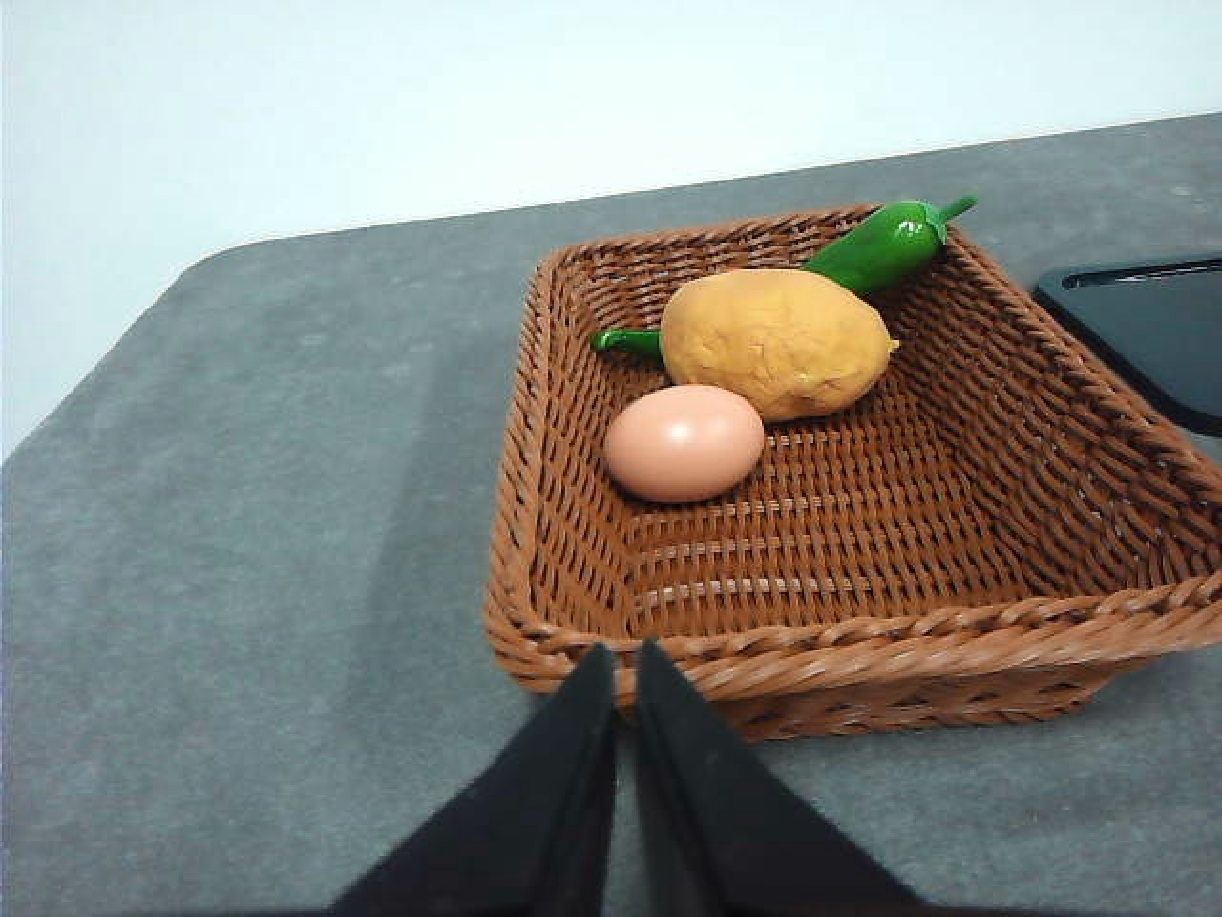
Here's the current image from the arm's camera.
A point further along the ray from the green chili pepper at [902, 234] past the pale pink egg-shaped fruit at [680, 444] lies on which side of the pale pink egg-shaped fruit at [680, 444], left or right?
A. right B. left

B

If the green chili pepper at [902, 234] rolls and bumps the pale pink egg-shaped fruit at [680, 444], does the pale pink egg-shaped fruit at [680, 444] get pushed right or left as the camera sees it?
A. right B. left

B

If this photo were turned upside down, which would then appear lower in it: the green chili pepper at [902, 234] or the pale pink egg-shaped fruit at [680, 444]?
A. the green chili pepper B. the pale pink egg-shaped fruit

A

